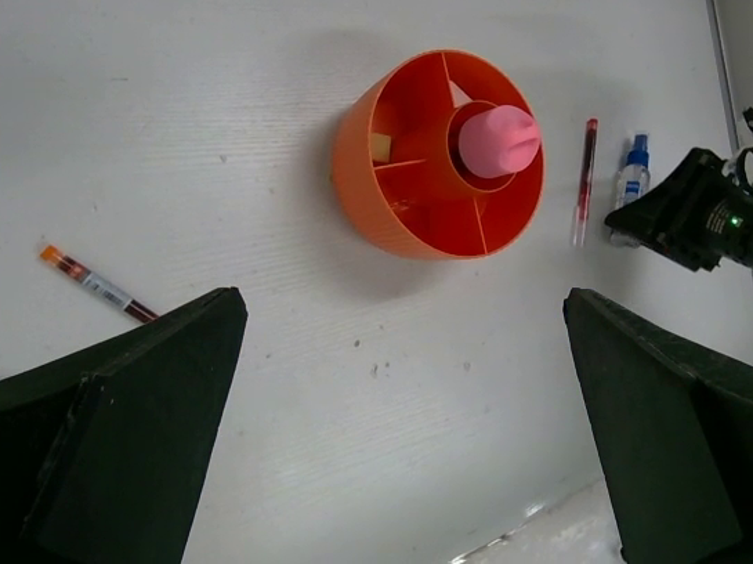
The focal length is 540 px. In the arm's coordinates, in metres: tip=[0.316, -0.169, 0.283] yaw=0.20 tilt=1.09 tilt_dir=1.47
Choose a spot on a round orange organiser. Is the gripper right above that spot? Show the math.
Round orange organiser: pixel (411, 194)
Where the gripper would land: (229, 304)
Gap right in the image ≈ 0.119 m
Gap up in the image ≈ 0.082 m
Image right, in the arm's axes = (cos(yaw), sin(yaw)) = (cos(0.20), sin(0.20)) = (0.980, 0.199)
Image up, in the arm's axes = (-sin(yaw), cos(yaw)) = (-0.199, 0.980)
Move = gap right × image right + gap up × image up = 0.119 × (0.980, 0.199) + 0.082 × (-0.199, 0.980) = (0.100, 0.104) m
Target = tip + move = (0.316, -0.169) + (0.100, 0.104) = (0.416, -0.065) m
Length of the move = √(0.100² + 0.104²) = 0.144 m
Lined up (within 0.02 m)? 0.144 ≥ 0.02, so no
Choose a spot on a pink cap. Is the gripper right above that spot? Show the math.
Pink cap: pixel (499, 141)
Where the gripper would land: (229, 304)
Gap right in the image ≈ 0.126 m
Gap up in the image ≈ 0.096 m
Image right, in the arm's axes = (cos(yaw), sin(yaw)) = (cos(0.20), sin(0.20)) = (0.980, 0.199)
Image up, in the arm's axes = (-sin(yaw), cos(yaw)) = (-0.199, 0.980)
Move = gap right × image right + gap up × image up = 0.126 × (0.980, 0.199) + 0.096 × (-0.199, 0.980) = (0.104, 0.119) m
Target = tip + move = (0.316, -0.169) + (0.104, 0.119) = (0.420, -0.050) m
Length of the move = √(0.104² + 0.119²) = 0.158 m
Lined up (within 0.02 m)? 0.158 ≥ 0.02, so no
